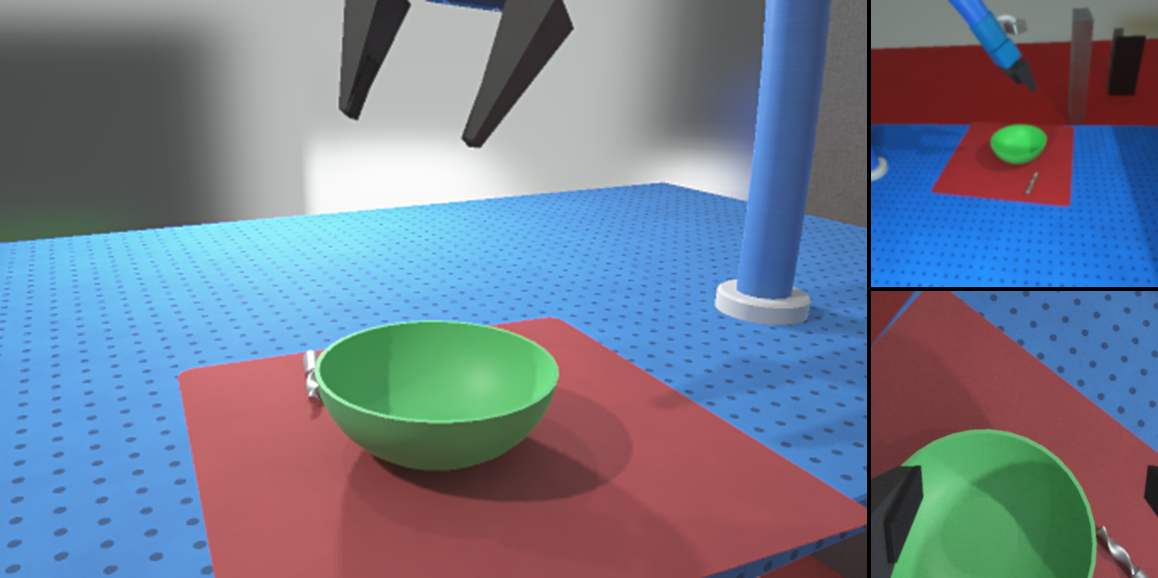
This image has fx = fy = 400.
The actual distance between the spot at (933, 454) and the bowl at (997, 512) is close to 7.9cm.
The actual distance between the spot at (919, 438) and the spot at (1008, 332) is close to 12.9cm.
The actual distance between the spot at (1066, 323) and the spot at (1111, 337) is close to 4.5cm.
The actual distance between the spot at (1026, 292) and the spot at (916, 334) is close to 11.3cm.
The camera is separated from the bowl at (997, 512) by 33.8cm.
